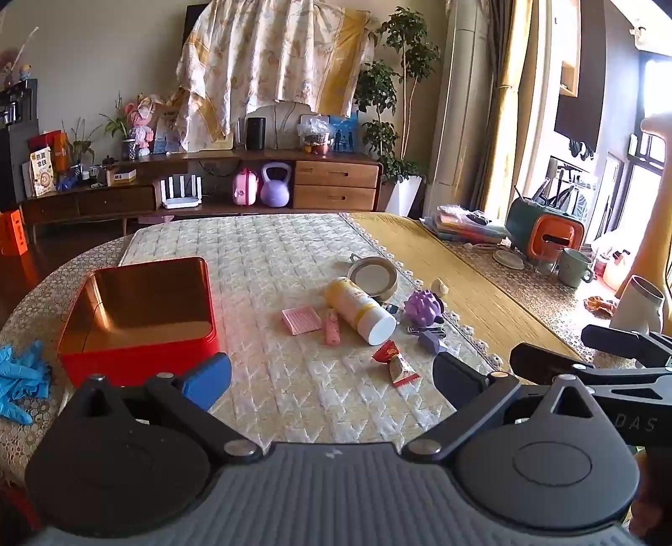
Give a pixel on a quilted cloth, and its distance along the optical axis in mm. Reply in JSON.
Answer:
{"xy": [261, 251], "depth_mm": 590}

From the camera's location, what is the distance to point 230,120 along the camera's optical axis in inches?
66.11

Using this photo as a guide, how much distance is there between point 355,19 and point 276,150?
3.435 feet

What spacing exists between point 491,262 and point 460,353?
380 mm

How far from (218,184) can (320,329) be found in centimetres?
186.3

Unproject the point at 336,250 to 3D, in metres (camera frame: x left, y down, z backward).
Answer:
(-0.008, -0.060, -0.629)

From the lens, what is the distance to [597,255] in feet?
6.190

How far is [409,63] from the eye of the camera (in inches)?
62.62

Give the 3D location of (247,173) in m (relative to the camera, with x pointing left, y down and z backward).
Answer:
(0.496, -0.625, -1.724)

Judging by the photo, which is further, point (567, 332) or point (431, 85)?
point (431, 85)

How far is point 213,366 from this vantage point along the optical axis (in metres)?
0.116

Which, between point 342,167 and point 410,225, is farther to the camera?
point 342,167

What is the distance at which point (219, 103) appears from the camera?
1.596 meters

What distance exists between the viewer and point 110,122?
1.453 m

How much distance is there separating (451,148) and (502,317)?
1.654 meters

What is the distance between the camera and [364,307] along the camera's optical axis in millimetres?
388

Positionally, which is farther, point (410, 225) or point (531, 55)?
point (531, 55)

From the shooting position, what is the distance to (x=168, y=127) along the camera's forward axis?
1.663 m
